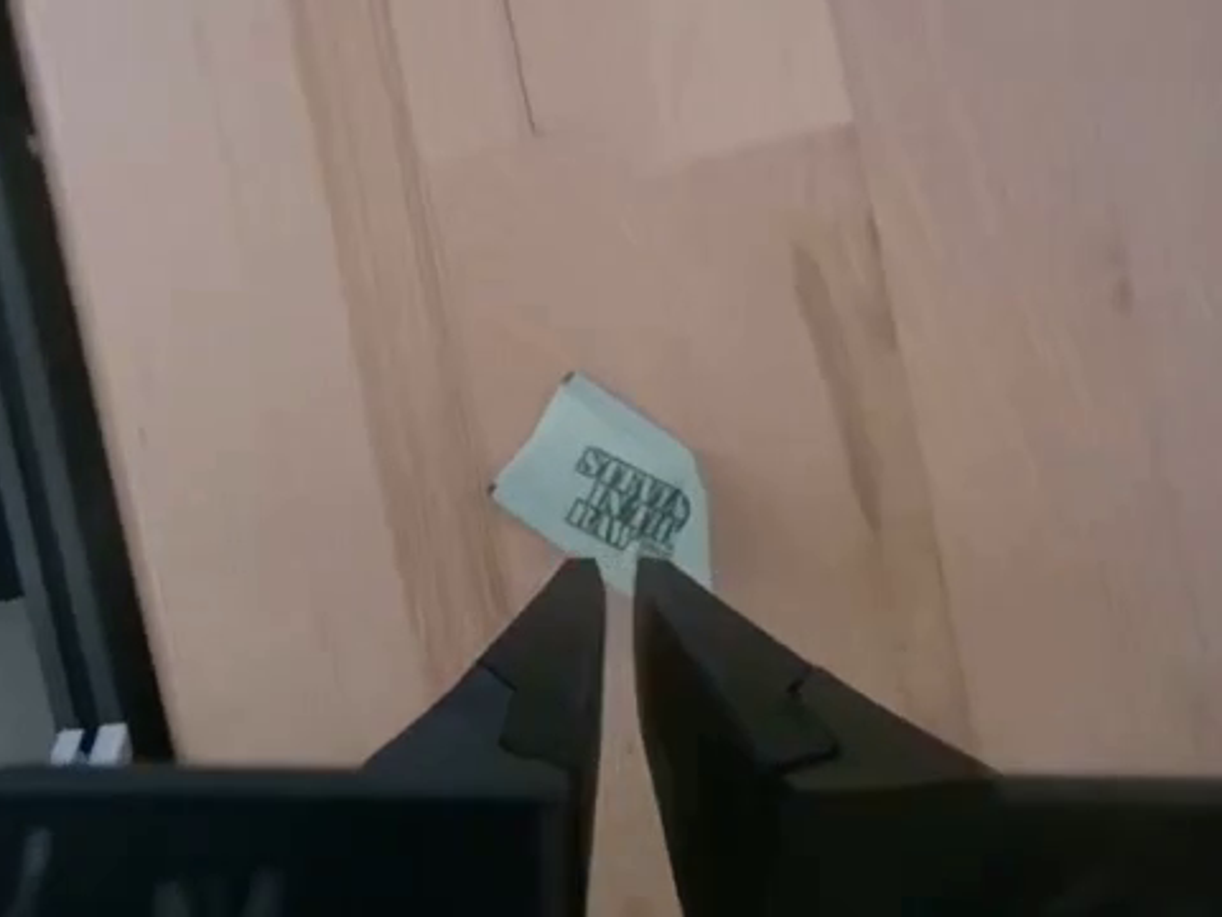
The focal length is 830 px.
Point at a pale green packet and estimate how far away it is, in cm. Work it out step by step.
Location: (599, 485)
Opposite edges: (532, 435), (708, 556)
Size in the image = sqrt((708 - 532)^2 + (556 - 435)^2) = 214 px
Physical size ≈ 5.1 cm
Distance = focal length * physical size / size in the image = 830 * 5.1 / 214 = 19.8 cm
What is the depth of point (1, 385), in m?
0.224
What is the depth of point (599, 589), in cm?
8.9
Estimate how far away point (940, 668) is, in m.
0.187
